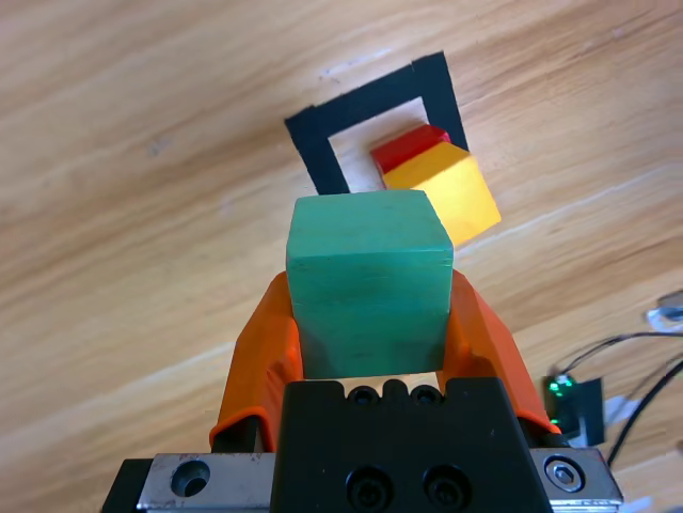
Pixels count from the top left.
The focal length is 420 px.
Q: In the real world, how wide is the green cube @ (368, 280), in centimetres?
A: approximately 3.9 cm
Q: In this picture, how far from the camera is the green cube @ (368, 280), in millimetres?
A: approximately 102 mm
